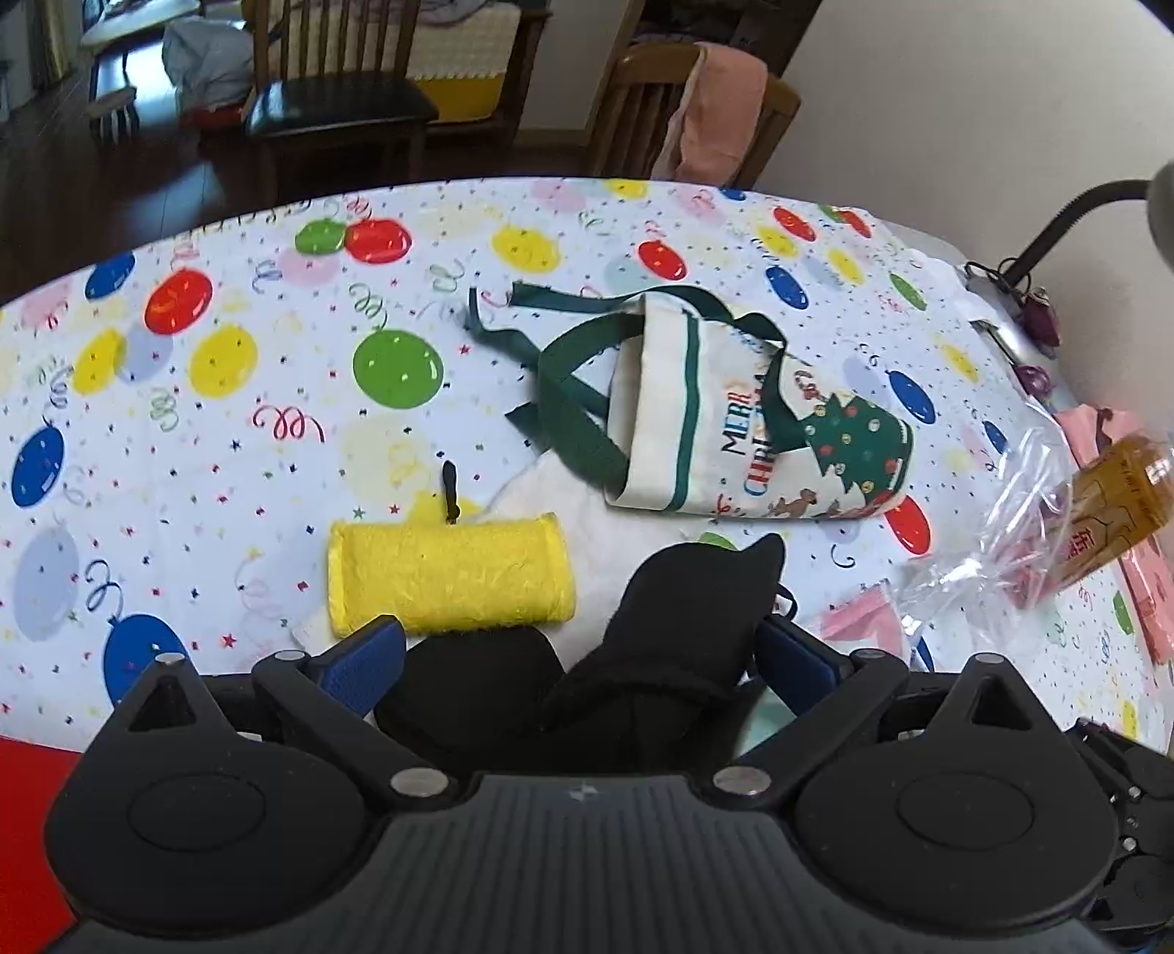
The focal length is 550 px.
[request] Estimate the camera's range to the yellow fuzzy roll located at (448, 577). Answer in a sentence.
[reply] The yellow fuzzy roll located at (448, 577) has a depth from the camera of 184 mm.
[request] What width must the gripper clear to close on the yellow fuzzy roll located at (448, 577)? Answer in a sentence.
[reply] The yellow fuzzy roll located at (448, 577) has a width of 37 mm.
